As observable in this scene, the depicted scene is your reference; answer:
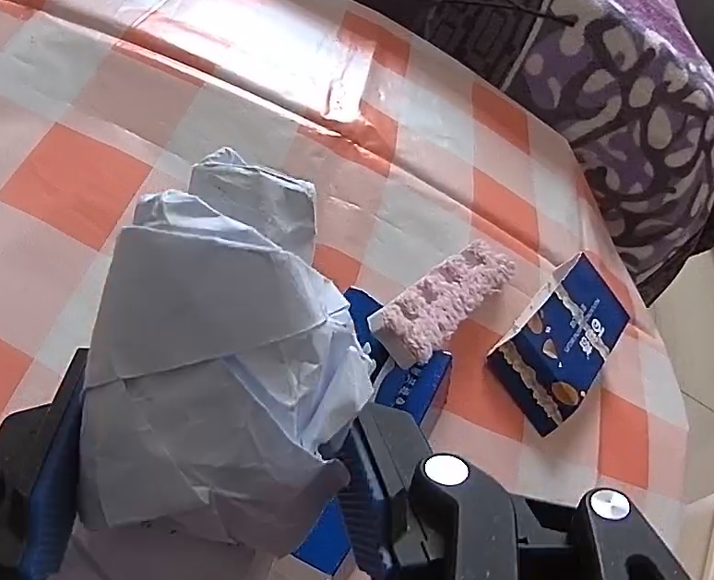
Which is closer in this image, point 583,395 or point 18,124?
point 18,124

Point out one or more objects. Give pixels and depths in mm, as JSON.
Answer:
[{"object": "small blue box", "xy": [557, 356], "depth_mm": 289}, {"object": "flattened blue carton", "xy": [410, 384], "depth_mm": 224}, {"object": "pink strip", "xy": [447, 301], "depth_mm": 253}]

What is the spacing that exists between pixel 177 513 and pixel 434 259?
23.4 cm

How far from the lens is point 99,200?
0.235m

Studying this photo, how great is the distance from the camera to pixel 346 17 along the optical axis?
15.37 inches

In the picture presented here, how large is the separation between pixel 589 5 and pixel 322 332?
18.42 inches

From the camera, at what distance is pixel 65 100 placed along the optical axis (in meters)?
0.249

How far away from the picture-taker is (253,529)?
0.298 ft

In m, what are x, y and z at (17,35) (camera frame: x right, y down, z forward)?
(-0.183, -0.141, 0.250)

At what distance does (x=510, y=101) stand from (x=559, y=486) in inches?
11.90

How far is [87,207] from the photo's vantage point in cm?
23.1

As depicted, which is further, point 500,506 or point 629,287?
point 629,287

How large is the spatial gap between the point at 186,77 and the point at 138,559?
0.853ft

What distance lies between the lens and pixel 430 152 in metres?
0.341

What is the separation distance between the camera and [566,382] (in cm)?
28.5

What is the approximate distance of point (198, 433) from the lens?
86 millimetres

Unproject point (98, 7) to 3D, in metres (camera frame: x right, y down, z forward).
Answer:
(-0.146, -0.167, 0.279)

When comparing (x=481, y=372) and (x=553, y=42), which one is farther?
(x=553, y=42)
